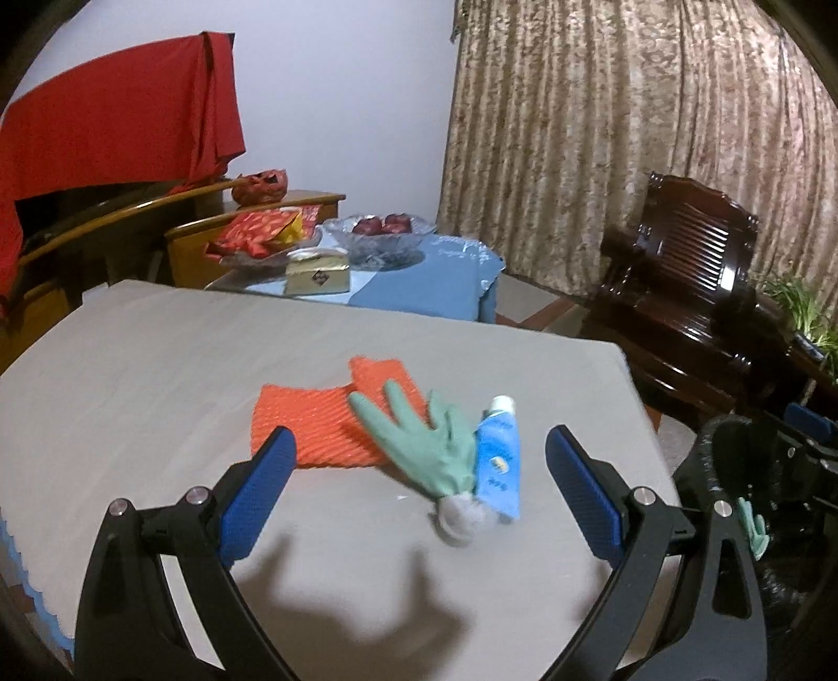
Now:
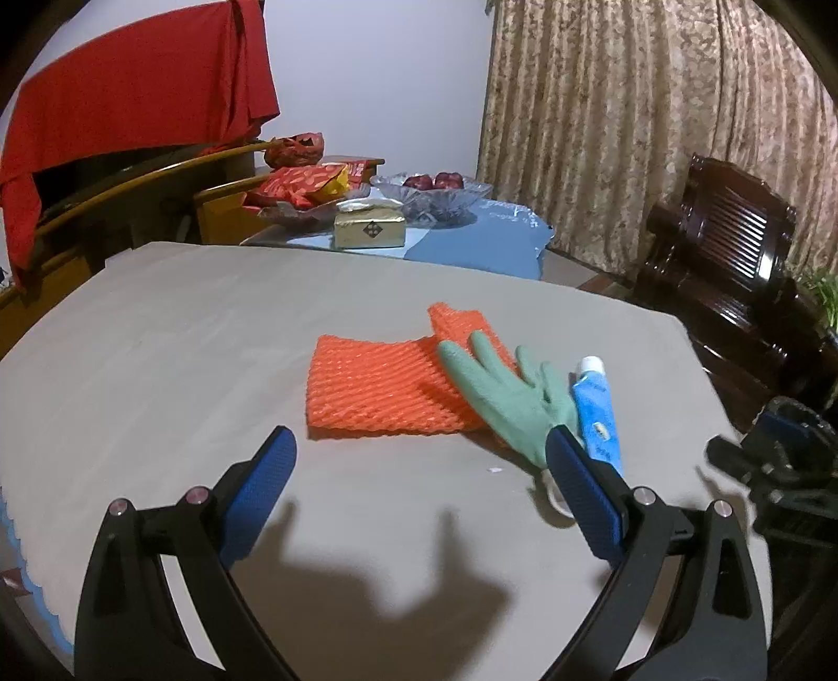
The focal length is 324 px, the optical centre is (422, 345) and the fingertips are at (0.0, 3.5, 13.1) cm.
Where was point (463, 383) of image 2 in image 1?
[370, 427]
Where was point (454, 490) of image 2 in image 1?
[368, 514]
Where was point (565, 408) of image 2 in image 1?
[465, 445]
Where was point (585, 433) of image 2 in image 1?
[479, 468]
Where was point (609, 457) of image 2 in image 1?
[505, 488]
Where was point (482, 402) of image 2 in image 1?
[384, 442]
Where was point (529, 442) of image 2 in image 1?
[423, 474]
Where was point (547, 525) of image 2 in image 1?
[448, 546]
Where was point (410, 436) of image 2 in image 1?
[334, 468]
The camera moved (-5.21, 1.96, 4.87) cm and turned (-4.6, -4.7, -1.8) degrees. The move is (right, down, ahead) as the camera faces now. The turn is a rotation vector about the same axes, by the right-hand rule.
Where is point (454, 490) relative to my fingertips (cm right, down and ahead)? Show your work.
Match in image 1: (368, 514)
Lens distortion: too large to triangulate
Depth by eye: about 20.1 cm
Right of the camera: about 2.2 cm
Down from the camera: about 9.7 cm
From the fingertips = (right, down, depth) - fingertips = (2.2, 9.7, 20.1) - (0.0, 3.5, 13.1) = (2.2, 6.2, 7.0) cm
Between the fingers? no
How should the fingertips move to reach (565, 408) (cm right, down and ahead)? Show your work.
Match in image 1: (465, 445)
Lens distortion: too large to triangulate
Depth by eye: about 23.0 cm
Right of the camera: about 11.1 cm
Down from the camera: about 4.9 cm
From the fingertips = (right, down, depth) - fingertips = (11.1, 4.9, 23.0) - (0.0, 3.5, 13.1) = (11.1, 1.4, 9.9) cm
Between the fingers? no
